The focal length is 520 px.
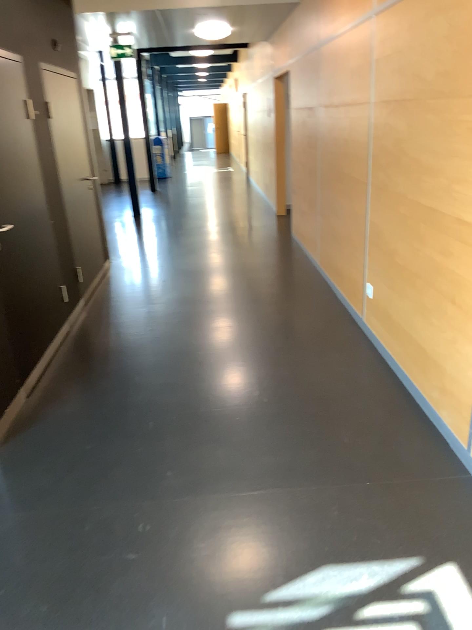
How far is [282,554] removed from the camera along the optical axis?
1.92m

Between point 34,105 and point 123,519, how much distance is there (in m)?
3.18

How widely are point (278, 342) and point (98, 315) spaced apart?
162 centimetres

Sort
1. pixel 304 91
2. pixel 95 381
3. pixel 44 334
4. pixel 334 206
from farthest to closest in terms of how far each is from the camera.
1. pixel 304 91
2. pixel 334 206
3. pixel 44 334
4. pixel 95 381

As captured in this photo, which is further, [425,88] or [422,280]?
[422,280]

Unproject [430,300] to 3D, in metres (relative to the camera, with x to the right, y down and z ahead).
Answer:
(0.94, -0.04, 2.51)

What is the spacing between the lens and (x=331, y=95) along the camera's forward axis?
3930mm

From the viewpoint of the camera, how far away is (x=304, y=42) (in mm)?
4809

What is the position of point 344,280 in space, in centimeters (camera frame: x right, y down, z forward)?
(85, -21, 404)

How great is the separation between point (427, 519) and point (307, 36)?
4213mm

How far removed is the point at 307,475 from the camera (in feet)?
7.66

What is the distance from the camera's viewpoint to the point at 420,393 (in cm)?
274

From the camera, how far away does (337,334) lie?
376 centimetres

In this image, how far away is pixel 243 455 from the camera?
2.50m

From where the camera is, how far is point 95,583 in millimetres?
1852

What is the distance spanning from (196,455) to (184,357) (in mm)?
1110

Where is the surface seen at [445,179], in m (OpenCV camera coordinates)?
(0.91, -0.55, 2.25)

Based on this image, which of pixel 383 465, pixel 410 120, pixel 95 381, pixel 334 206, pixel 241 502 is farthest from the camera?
pixel 334 206

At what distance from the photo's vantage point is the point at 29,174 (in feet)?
12.4

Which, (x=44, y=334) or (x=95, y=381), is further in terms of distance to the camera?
(x=44, y=334)

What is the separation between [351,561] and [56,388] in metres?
2.07

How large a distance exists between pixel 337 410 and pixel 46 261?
2463 mm

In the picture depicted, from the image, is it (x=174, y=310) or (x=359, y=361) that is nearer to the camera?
(x=359, y=361)
